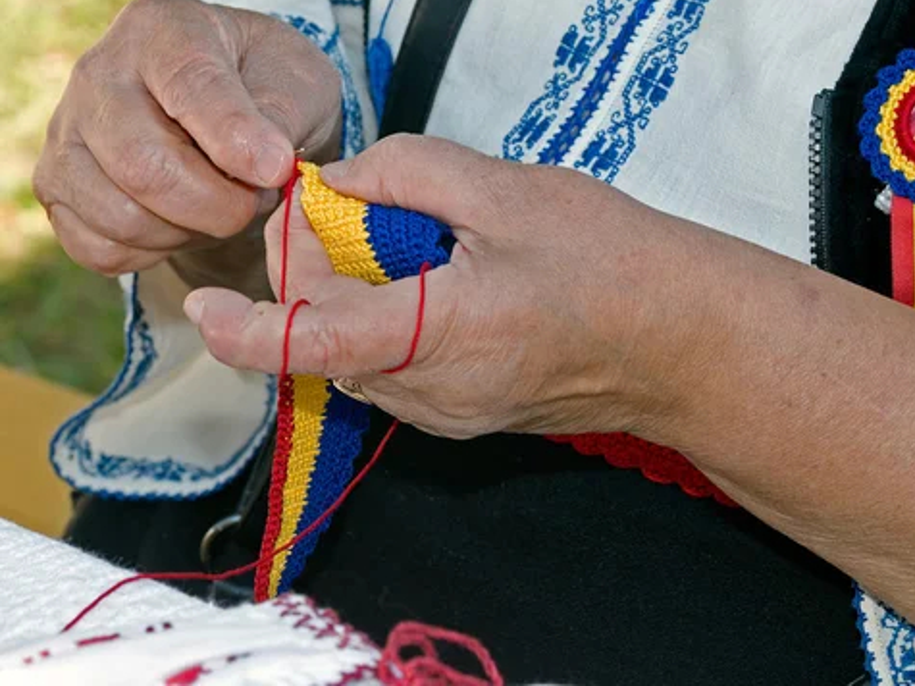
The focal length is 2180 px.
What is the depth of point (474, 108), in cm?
74.2
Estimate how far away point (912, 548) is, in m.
0.642
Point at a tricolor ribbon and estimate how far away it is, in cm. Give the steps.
Position in the image: (313, 397)
Opposite edges: (274, 594), (378, 205)
Size in pixels = √((378 − 274)² + (594 − 205)²) = 403 px
True size ≈ 12.9 cm
Distance from the camera = focal length × true size / size in pixels = 2180 × 12.9 / 403 = 69.8 cm
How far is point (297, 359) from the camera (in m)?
0.582
